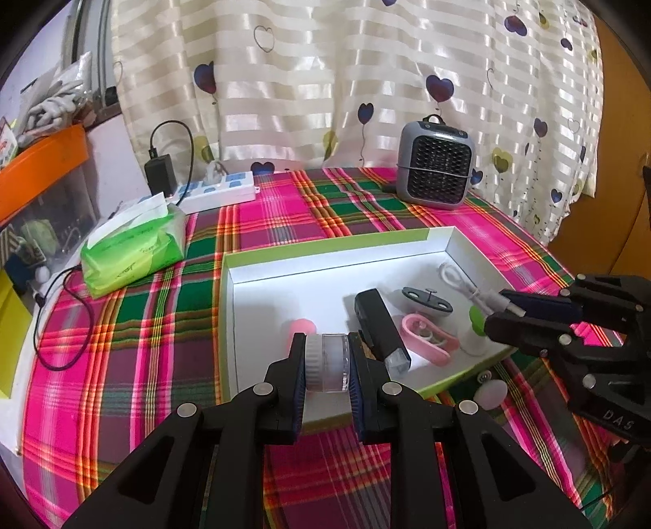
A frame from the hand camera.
The z-distance from the camera to pixel <388, 159> is 19.4 in.
Pixel <440, 349> is at a depth of 6.2 in.
Seen from the camera, pixel <224, 292> lies at a depth of 7.2 in.
